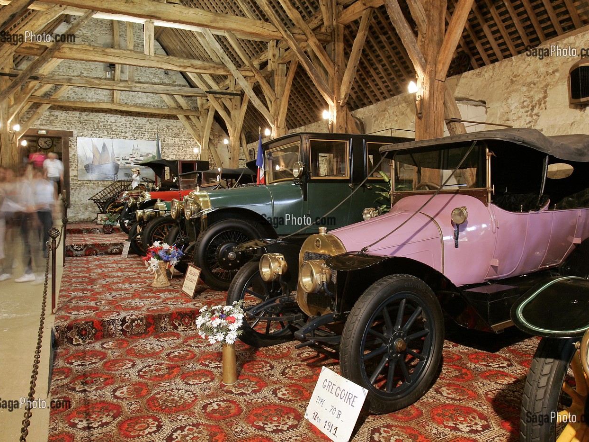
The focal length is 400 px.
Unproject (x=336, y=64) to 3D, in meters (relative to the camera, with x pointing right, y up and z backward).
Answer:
(0.85, 3.19, -8.06)

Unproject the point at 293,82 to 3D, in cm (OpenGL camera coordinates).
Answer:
(-2, 405, -1159)

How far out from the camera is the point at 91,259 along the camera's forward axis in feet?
23.9

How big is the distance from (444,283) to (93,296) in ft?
12.2

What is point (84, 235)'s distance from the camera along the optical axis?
10454mm

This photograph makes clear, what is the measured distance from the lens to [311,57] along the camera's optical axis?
844cm

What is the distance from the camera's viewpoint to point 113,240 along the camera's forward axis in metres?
8.78

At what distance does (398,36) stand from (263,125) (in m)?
7.69

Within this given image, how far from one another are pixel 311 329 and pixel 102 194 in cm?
1560

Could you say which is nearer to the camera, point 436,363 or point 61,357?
point 436,363

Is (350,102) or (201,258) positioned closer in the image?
(201,258)

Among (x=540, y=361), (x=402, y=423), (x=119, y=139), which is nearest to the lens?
(x=540, y=361)

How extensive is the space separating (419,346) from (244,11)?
932 cm

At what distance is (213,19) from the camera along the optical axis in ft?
24.6

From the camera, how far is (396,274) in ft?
7.15

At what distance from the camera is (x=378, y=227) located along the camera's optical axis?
107 inches

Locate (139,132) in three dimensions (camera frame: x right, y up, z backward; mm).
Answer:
(-6329, 3626, -16321)

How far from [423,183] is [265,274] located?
158 cm

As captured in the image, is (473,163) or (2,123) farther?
(2,123)

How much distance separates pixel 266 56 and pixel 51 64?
640cm

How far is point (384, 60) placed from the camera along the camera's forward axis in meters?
8.56

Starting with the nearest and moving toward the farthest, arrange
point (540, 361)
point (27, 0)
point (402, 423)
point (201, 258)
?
1. point (540, 361)
2. point (402, 423)
3. point (201, 258)
4. point (27, 0)

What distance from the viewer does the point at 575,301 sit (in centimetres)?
157
